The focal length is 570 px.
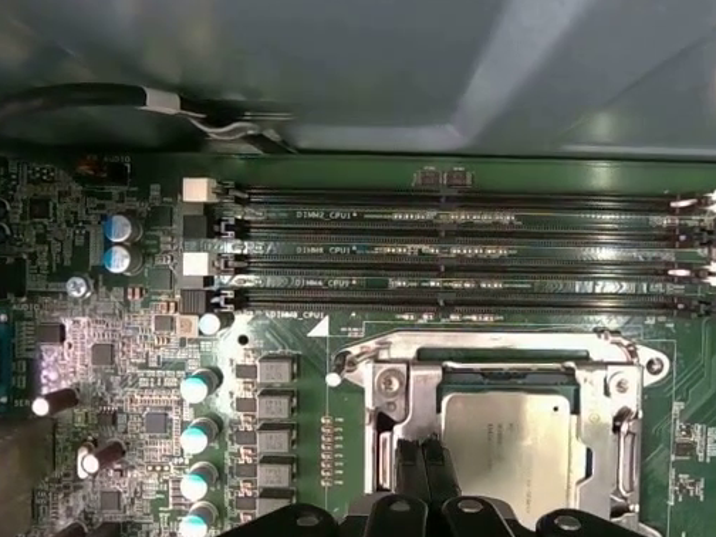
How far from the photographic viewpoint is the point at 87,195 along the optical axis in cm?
17.6

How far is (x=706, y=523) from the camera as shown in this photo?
0.17m

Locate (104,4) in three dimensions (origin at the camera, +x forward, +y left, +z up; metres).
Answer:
(0.087, 0.038, 0.040)

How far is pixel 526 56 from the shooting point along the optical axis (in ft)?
0.31

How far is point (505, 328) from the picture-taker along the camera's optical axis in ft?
0.56

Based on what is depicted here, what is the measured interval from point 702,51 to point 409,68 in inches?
2.03

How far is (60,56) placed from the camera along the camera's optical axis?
4.24 inches

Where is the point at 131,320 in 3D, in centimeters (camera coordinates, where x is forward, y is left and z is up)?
(17.6, 6.9, -1.6)

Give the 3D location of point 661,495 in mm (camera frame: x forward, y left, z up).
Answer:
(170, -96, -72)

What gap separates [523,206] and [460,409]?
6.4 centimetres

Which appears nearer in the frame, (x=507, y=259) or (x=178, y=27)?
(x=178, y=27)

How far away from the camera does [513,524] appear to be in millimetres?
109

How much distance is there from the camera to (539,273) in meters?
0.17

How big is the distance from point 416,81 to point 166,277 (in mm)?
100

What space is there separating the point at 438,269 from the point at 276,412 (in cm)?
6.5

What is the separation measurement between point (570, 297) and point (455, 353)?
3.9cm

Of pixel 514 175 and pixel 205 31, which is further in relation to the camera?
pixel 514 175

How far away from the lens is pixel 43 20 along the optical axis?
9.3 cm

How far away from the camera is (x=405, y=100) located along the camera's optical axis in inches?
5.24

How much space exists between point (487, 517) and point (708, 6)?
95mm
